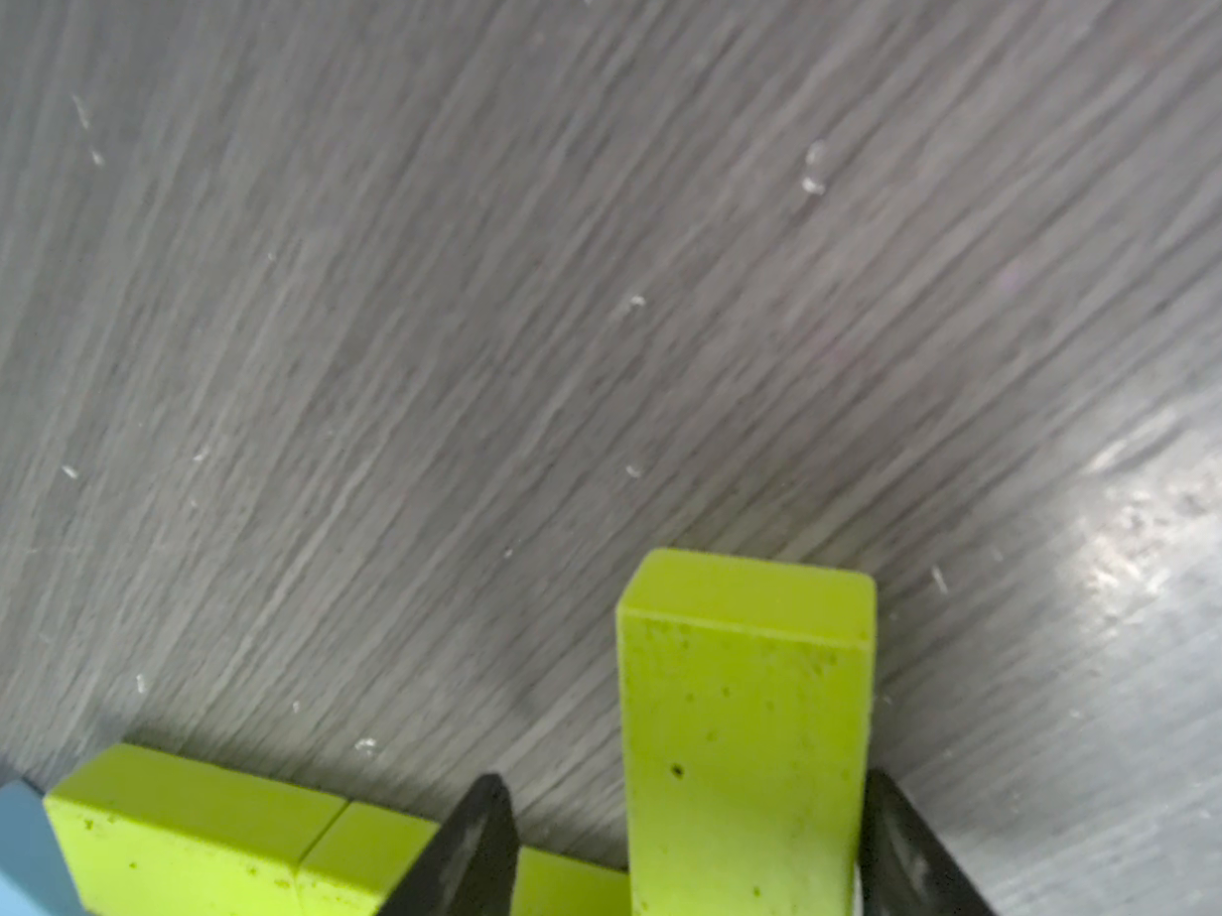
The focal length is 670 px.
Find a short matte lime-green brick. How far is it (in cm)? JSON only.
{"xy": [745, 640], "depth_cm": 7.1}
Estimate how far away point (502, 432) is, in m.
0.092
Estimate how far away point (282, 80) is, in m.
0.085
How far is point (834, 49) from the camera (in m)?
0.067
